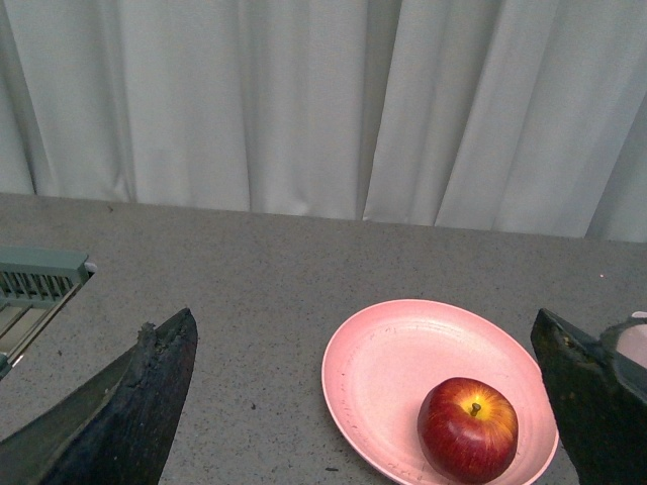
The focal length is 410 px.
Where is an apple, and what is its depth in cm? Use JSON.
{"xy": [468, 424], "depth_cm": 30.4}
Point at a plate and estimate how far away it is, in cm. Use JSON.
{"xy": [398, 348], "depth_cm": 45.7}
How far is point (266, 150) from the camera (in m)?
0.65
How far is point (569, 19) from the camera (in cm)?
52.4
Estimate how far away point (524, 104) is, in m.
0.57
